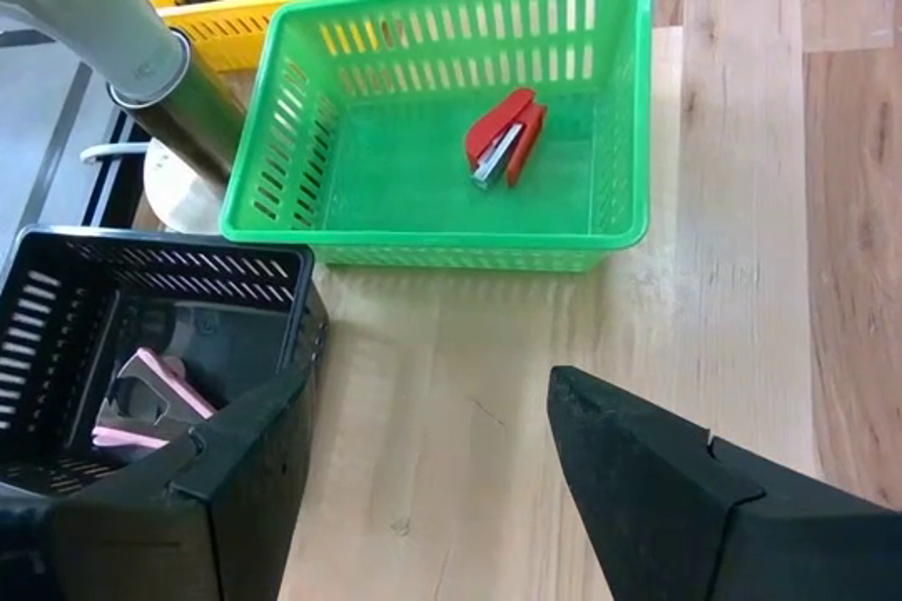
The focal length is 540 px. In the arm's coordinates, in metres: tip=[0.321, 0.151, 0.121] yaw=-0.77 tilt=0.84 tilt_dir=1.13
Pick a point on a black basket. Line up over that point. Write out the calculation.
Black basket: at (86, 276)
Where the gripper would land: (521, 473)
Offset right in the image ≈ -0.203 m
Offset up in the image ≈ 0.099 m
Image right, in the arm's axes = (cos(yaw), sin(yaw)) = (cos(-0.77), sin(-0.77)) = (0.718, -0.696)
Image up, in the arm's axes = (-sin(yaw), cos(yaw)) = (0.696, 0.718)
Move = offset right × image right + offset up × image up = -0.203 × (0.718, -0.696) + 0.099 × (0.696, 0.718) = (-0.077, 0.212) m
Goal = tip + move = (0.321, 0.151) + (-0.077, 0.212) = (0.244, 0.363) m
Distance to move = √((-0.077)² + 0.212²) = 0.226 m
Lined up before the move (within 0.02 m)? 0.226 ≥ 0.02, so no
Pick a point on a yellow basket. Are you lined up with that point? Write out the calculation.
Yellow basket: at (224, 25)
Where the gripper would land: (521, 473)
Offset right in the image ≈ -0.118 m
Offset up in the image ≈ 0.213 m
Image right, in the arm's axes = (cos(yaw), sin(yaw)) = (cos(-0.77), sin(-0.77)) = (0.718, -0.696)
Image up, in the arm's axes = (-sin(yaw), cos(yaw)) = (0.696, 0.718)
Move = offset right × image right + offset up × image up = -0.118 × (0.718, -0.696) + 0.213 × (0.696, 0.718) = (0.064, 0.235) m
Goal = tip + move = (0.321, 0.151) + (0.064, 0.235) = (0.385, 0.386) m
Distance to move = √(0.064² + 0.235²) = 0.244 m
Lined up (within 0.02 m)? 0.244 ≥ 0.02, so no
